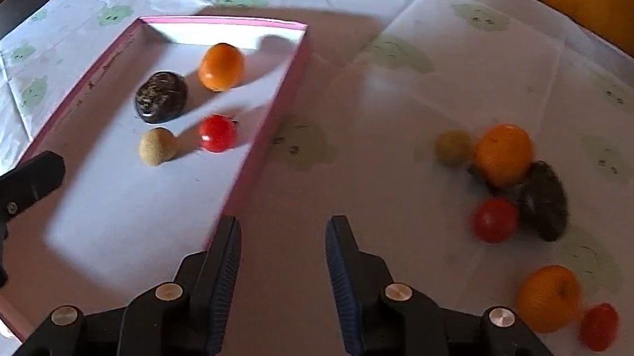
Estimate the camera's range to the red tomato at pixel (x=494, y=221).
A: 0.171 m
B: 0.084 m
A: 0.171 m
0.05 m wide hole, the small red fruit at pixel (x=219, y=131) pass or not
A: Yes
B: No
A: Yes
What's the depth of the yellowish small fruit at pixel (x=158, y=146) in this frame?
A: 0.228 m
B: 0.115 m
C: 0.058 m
A: 0.228 m
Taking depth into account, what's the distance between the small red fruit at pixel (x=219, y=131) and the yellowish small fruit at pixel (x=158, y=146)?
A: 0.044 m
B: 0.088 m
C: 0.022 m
A: 0.044 m
